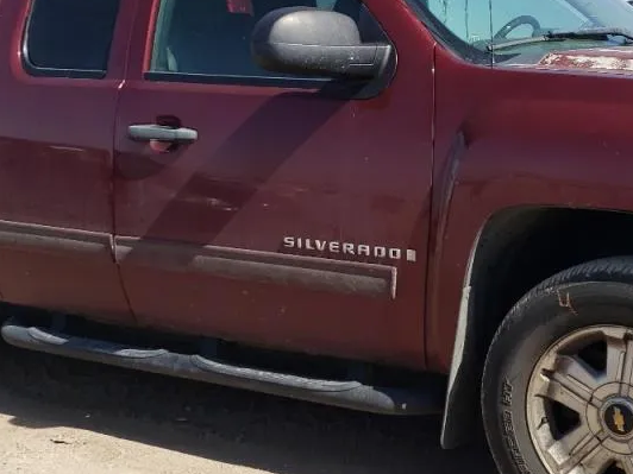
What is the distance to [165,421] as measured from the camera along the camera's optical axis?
4.93 m

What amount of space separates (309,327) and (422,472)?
74 cm

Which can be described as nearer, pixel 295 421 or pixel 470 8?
pixel 470 8

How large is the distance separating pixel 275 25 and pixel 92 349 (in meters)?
1.59

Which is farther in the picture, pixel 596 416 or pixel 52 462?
pixel 52 462

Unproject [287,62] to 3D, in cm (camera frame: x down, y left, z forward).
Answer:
(-51, 8, 357)

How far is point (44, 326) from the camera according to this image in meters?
4.89

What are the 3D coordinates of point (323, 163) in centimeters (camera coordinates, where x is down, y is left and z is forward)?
(-23, -2, 379)

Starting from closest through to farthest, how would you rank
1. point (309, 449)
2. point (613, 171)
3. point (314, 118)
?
point (613, 171)
point (314, 118)
point (309, 449)

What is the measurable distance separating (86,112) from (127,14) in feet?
1.24

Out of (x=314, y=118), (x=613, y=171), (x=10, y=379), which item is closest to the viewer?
(x=613, y=171)

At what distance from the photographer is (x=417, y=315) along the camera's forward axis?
3.69 m

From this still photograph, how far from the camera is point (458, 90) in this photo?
11.7 ft

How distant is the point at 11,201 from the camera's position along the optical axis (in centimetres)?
460

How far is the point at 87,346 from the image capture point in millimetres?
4588

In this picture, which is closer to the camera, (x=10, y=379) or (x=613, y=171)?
(x=613, y=171)

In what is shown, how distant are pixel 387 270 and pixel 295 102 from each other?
0.62 meters

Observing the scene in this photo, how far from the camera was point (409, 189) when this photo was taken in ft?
11.9

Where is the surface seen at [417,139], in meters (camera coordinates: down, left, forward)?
(-0.29, -0.30, 3.63)

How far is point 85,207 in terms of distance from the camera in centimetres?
438

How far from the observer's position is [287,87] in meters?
3.91

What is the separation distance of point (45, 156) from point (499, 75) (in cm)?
178

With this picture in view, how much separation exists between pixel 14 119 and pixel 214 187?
975 millimetres
